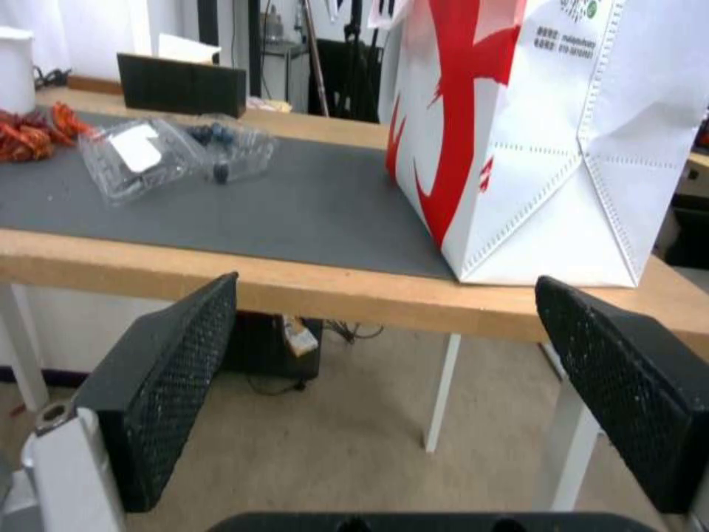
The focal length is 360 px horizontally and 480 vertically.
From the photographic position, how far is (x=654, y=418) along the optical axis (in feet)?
0.241

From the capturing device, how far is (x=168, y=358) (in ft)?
0.262

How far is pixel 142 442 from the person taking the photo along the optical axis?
0.233 feet

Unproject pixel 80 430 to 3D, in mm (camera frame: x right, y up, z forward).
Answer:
(-48, -21, 63)

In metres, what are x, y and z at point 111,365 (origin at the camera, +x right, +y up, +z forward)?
(-0.052, -0.015, 0.077)

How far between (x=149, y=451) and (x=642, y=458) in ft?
0.343

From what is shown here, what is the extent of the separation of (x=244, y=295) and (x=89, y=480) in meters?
0.239

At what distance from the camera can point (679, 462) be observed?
0.069m

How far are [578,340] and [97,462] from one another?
4.44 inches

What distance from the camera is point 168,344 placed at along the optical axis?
0.270 ft

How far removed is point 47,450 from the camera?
61 millimetres

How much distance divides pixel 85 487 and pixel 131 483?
0.043 ft

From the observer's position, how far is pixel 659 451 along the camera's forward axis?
7.2 cm

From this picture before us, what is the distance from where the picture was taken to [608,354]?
8.7 cm

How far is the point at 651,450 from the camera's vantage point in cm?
7.4

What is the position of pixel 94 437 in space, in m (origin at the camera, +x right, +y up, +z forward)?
(-0.047, -0.023, 0.065)
